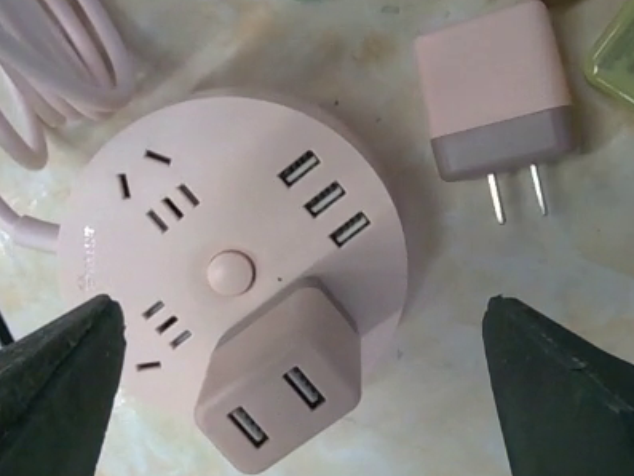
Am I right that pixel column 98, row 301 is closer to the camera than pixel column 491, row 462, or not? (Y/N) Y
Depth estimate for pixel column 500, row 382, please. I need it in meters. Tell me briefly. 0.136 m, roughly.
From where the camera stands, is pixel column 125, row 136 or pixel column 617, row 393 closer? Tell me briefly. Going with pixel column 617, row 393.
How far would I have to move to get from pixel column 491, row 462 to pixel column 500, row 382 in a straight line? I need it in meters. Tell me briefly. Looks like 0.112 m.
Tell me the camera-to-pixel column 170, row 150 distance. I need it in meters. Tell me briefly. Depth: 0.202 m.
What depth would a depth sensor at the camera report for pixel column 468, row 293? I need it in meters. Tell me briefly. 0.231 m or so.
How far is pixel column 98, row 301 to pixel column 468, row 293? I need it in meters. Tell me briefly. Roughly 0.133 m.
